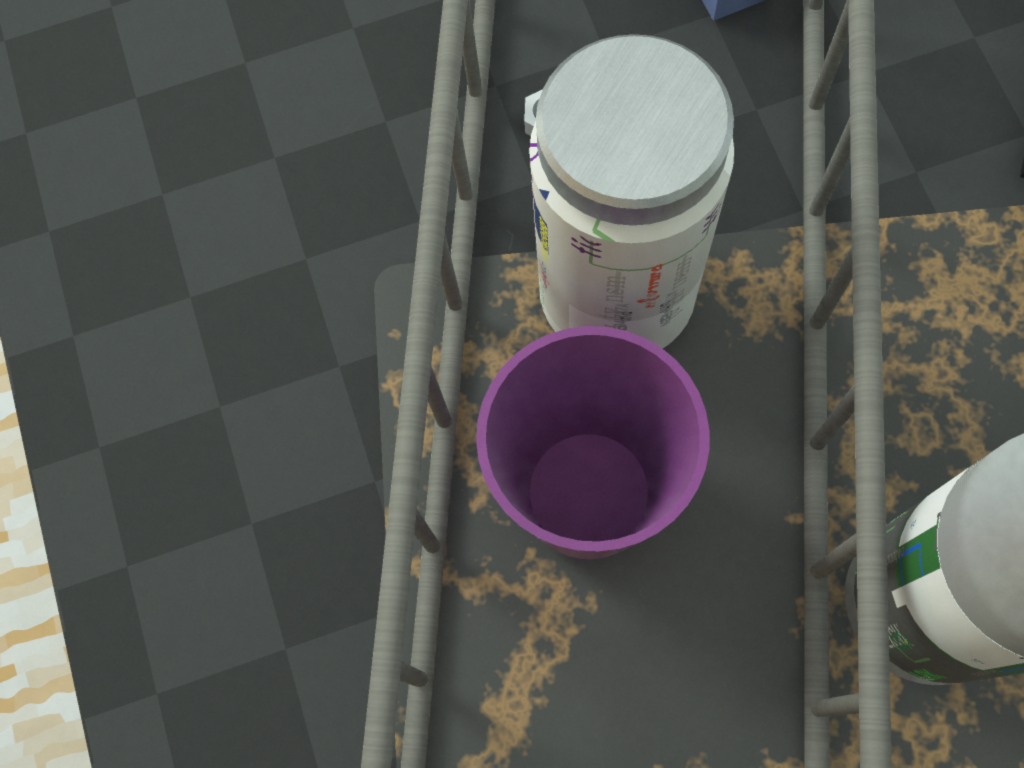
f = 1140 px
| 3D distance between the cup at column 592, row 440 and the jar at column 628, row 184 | 14.0 cm |
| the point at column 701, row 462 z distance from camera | 35.2 cm |
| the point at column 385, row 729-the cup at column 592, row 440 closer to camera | the point at column 385, row 729 |
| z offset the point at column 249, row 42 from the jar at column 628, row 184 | 18.5 cm |
